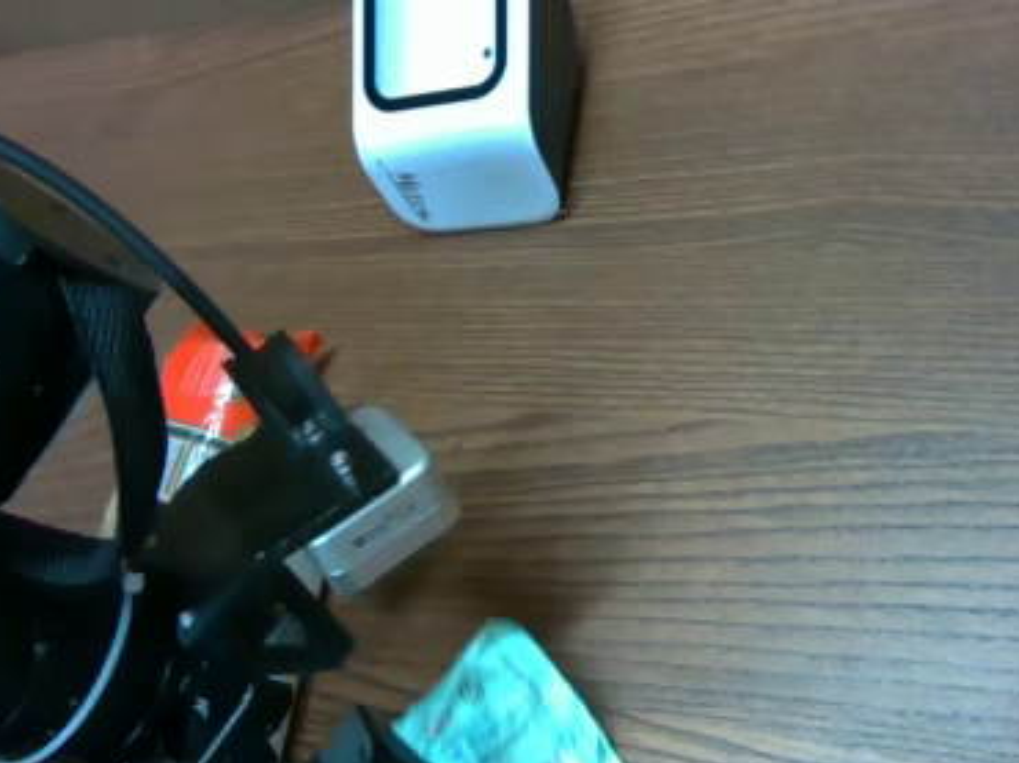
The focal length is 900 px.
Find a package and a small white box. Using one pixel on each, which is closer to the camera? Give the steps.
Package: at (502, 728), depth ~ 33.7 cm
Small white box: at (464, 67), depth ~ 38.3 cm
Compare the depths: 33.7 < 38.3
Closer to the camera: package
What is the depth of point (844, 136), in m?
0.391
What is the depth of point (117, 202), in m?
0.546
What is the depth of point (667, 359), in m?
0.386
